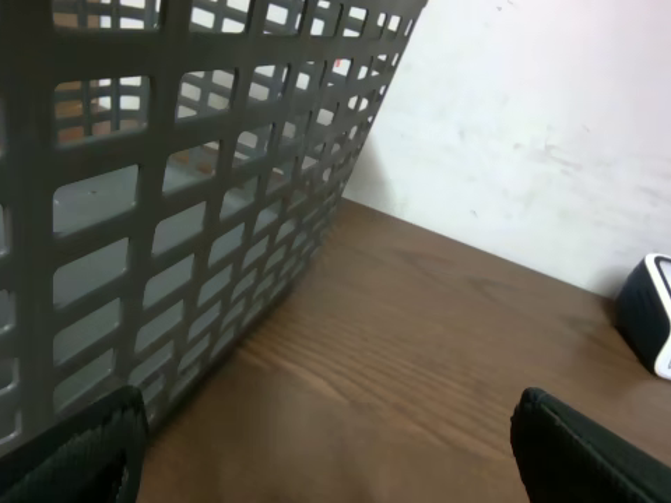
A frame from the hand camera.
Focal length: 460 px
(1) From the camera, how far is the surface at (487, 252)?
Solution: approximately 0.621 m
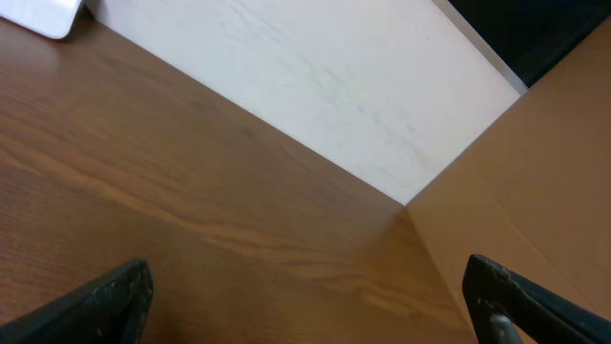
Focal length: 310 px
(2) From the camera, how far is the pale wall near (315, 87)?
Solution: approximately 0.573 m
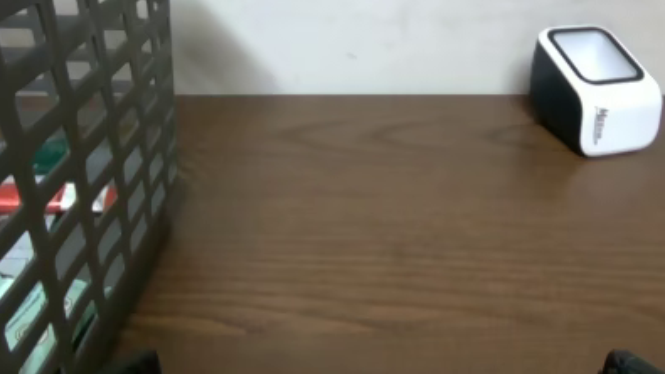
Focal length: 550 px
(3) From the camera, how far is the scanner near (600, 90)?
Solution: approximately 0.462 m
